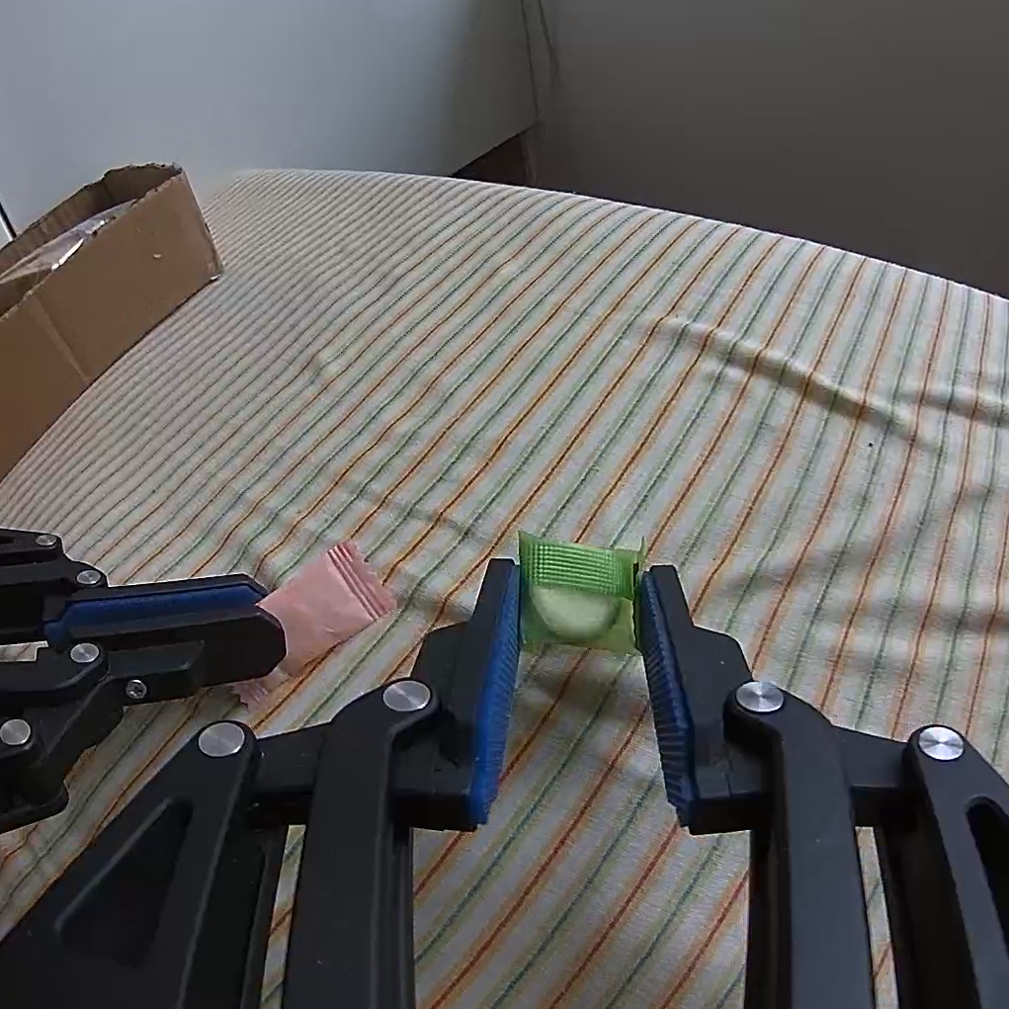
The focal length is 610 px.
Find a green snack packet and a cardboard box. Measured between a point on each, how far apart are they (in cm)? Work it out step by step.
Green snack packet: at (578, 594), depth ≈ 12.0 cm
Cardboard box: at (150, 255), depth ≈ 23.3 cm
Difference in the image plane ≈ 23.5 cm
Depth difference = 23.3 - 12.0 = 11.3 cm
Straight-line distance = sqrt(difference in the image plane^2 + depth difference^2) = sqrt(23.5^2 + 11.3^2) = 26.1 cm
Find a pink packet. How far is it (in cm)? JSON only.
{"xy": [331, 598], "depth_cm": 13.9}
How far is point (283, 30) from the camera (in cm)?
38.6
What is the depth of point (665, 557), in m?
0.145
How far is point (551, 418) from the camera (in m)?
0.181
